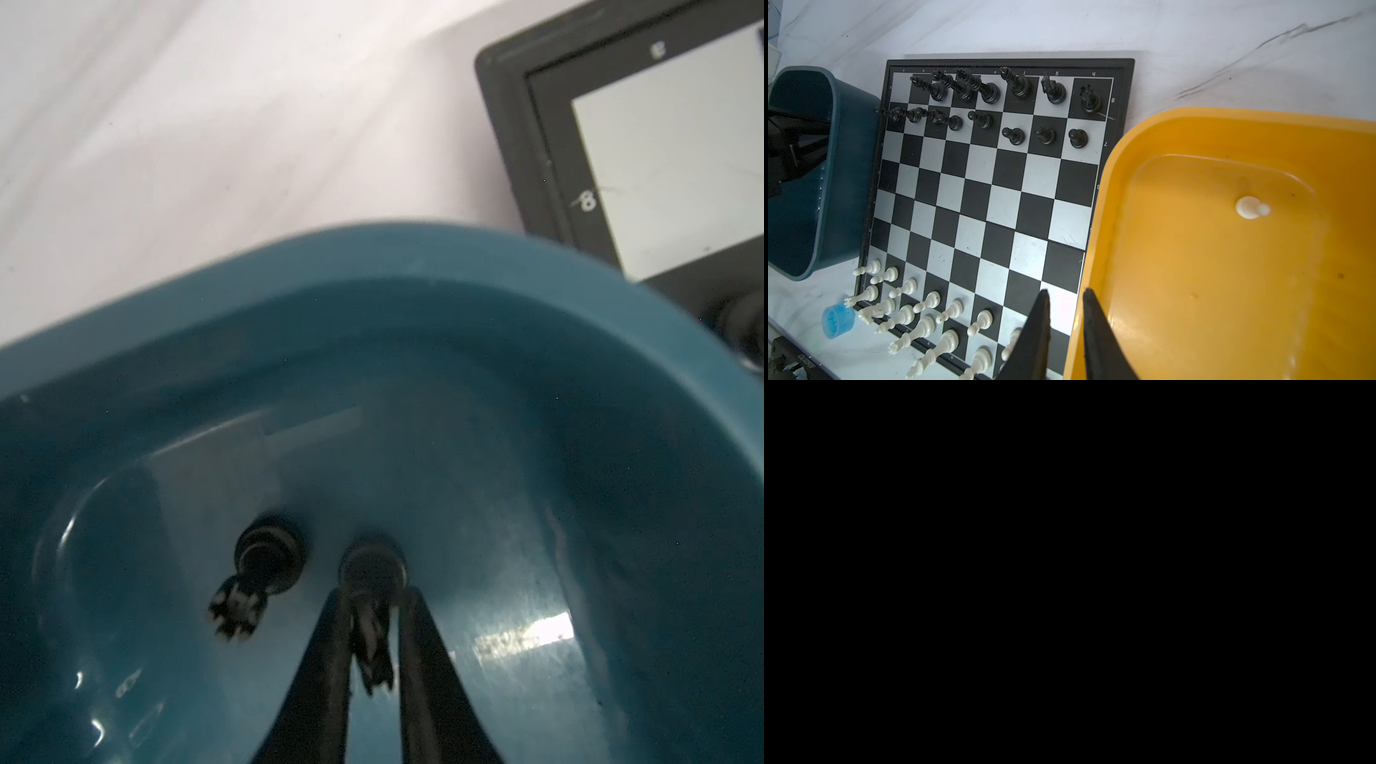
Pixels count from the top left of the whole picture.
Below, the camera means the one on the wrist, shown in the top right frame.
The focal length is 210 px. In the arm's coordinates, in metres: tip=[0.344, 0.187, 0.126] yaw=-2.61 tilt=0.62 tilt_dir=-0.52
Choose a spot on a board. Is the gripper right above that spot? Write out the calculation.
Board: at (978, 183)
Going straight down, the gripper lands at: (1085, 267)
Error right in the image ≈ -0.125 m
Error up in the image ≈ 0.055 m
Image right, in the arm's axes = (cos(yaw), sin(yaw)) = (cos(-2.61), sin(-2.61)) = (-0.862, -0.507)
Image up, in the arm's axes = (-sin(yaw), cos(yaw)) = (0.507, -0.862)
Move = error right × image right + error up × image up = -0.125 × (-0.862, -0.507) + 0.055 × (0.507, -0.862) = (0.136, 0.016) m
Target = tip + move = (0.344, 0.187) + (0.136, 0.016) = (0.480, 0.203) m
Length of the move = √(0.136² + 0.016²) = 0.137 m
Lined up (within 0.02 m)? 0.137 ≥ 0.02, so no
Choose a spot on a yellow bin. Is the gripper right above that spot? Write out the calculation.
Yellow bin: at (1196, 125)
Going straight down, the gripper lands at: (1085, 267)
Error right in the image ≈ 0.068 m
Error up in the image ≈ 0.084 m
Image right, in the arm's axes = (cos(yaw), sin(yaw)) = (cos(-2.61), sin(-2.61)) = (-0.862, -0.507)
Image up, in the arm's axes = (-sin(yaw), cos(yaw)) = (0.507, -0.862)
Move = error right × image right + error up × image up = 0.068 × (-0.862, -0.507) + 0.084 × (0.507, -0.862) = (-0.016, -0.107) m
Target = tip + move = (0.344, 0.187) + (-0.016, -0.107) = (0.328, 0.080) m
Length of the move = √((-0.016)² + (-0.107)²) = 0.108 m
Lined up (within 0.02 m)? 0.108 ≥ 0.02, so no
